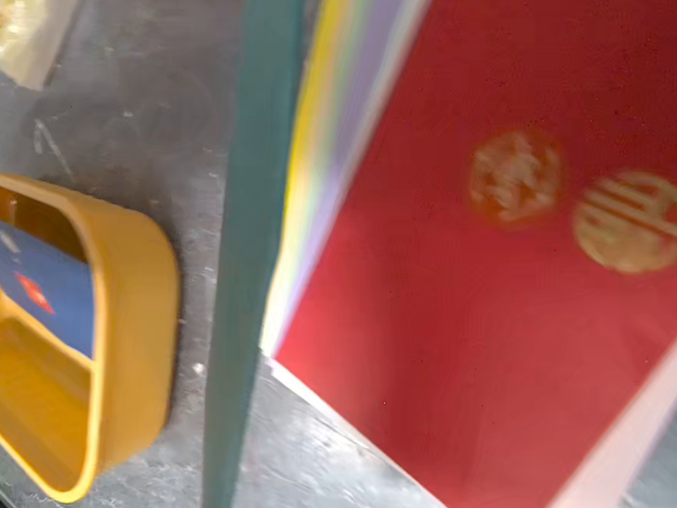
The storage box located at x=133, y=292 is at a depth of 245 millimeters.
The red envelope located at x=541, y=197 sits 200 millimeters from the camera.
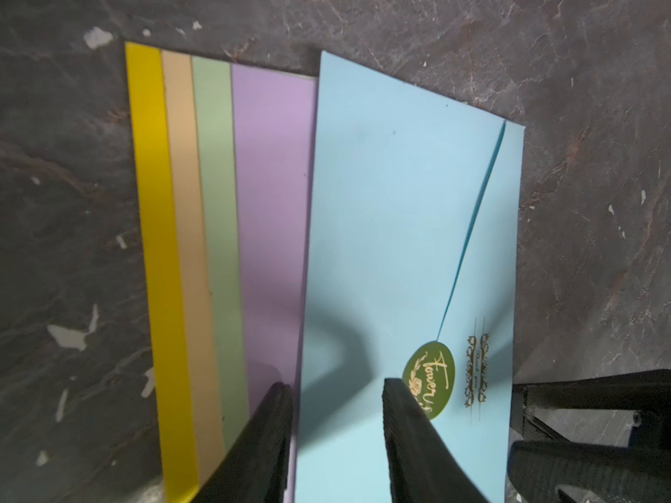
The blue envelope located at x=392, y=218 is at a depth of 111 millimeters.
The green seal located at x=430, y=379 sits 125 millimeters from the camera.
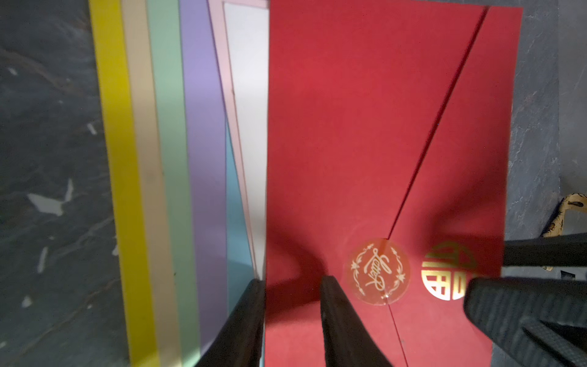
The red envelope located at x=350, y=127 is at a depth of 93 millimeters.
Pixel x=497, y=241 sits 96 millimeters from the camera.
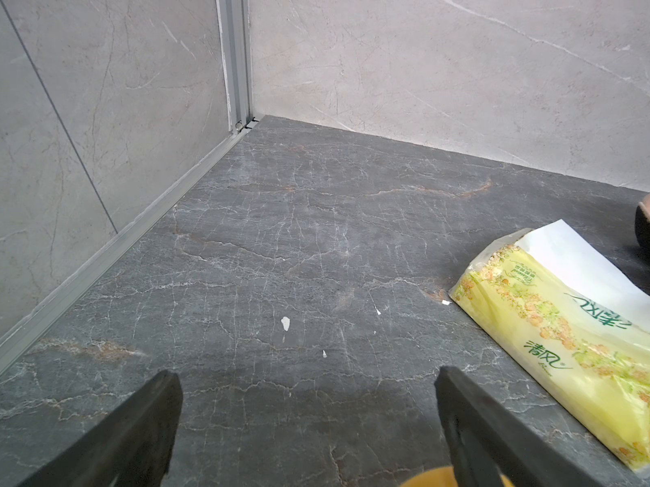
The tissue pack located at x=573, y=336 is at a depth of 171 millimeters.
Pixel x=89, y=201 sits 254 millimeters from the camera.
